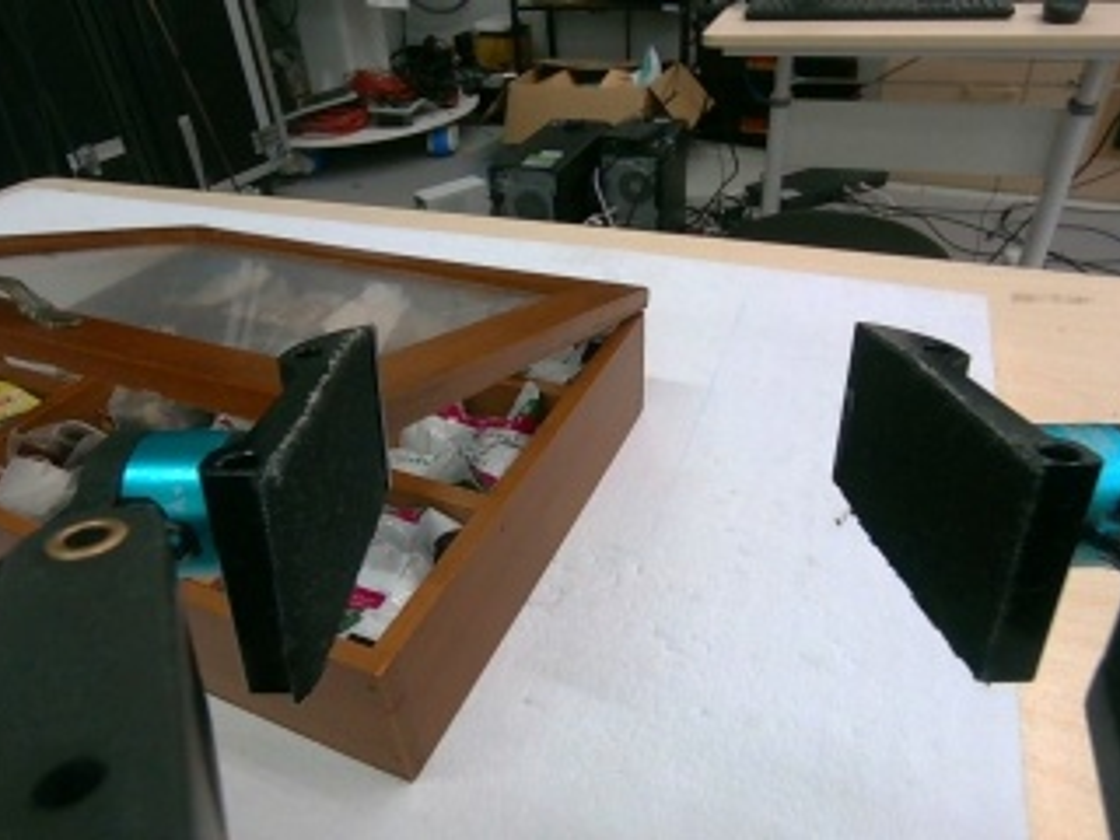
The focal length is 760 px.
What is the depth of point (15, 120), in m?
1.876
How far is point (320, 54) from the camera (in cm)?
288.3
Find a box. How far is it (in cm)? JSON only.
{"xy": [561, 92], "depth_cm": 248.5}
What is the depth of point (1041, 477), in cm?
7.1
